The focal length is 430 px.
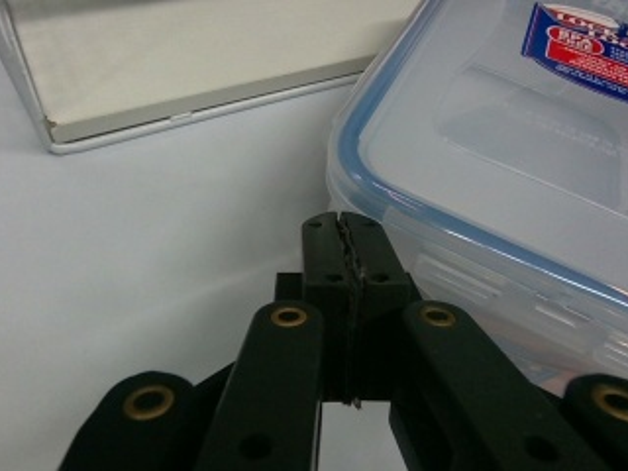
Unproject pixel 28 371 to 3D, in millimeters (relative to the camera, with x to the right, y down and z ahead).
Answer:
(-88, 42, 127)

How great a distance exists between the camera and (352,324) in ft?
0.27

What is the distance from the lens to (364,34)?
0.24m

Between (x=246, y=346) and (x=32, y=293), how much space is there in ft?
0.37

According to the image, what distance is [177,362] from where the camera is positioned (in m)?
0.14

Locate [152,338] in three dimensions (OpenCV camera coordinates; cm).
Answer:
(-5.4, 3.4, 13.9)

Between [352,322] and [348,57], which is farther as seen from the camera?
[348,57]

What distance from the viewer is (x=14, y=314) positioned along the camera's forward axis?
0.14 metres

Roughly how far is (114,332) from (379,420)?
0.298 ft

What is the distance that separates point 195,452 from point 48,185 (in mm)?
150

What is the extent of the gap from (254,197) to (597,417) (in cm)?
14.2

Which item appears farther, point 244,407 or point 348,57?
point 348,57

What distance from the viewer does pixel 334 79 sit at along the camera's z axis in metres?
0.22

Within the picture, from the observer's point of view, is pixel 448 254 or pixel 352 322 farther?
pixel 448 254

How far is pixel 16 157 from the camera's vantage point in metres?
0.17

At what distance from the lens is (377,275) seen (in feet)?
0.27

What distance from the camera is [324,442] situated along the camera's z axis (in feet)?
0.42
